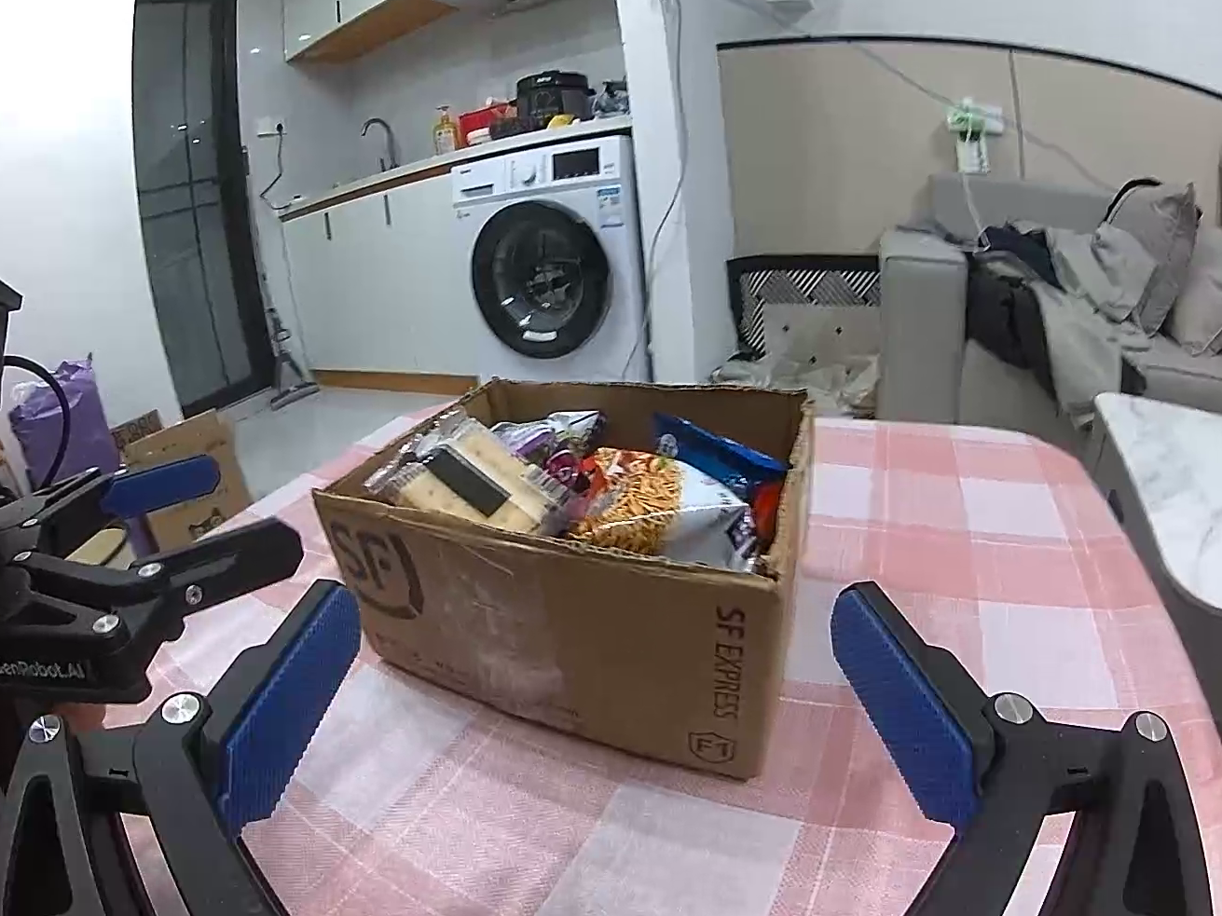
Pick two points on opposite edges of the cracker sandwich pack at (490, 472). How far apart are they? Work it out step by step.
Physical size ≈ 9.0 cm
Endpoints: (401, 451), (567, 491)
Apparent size = √((567 - 401)² + (491 - 451)²) = 171 px
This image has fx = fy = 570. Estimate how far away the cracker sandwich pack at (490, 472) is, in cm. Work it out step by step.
Depth = focal length × physical size / apparent size = 570 × 9.0 / 171 = 30.0 cm
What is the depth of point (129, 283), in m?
1.400
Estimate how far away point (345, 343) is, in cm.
262.5
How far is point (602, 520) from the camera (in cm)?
22.2
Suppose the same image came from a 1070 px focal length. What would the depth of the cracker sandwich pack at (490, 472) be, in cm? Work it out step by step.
Depth = focal length × physical size / apparent size = 1070 × 9.0 / 171 = 56.3 cm
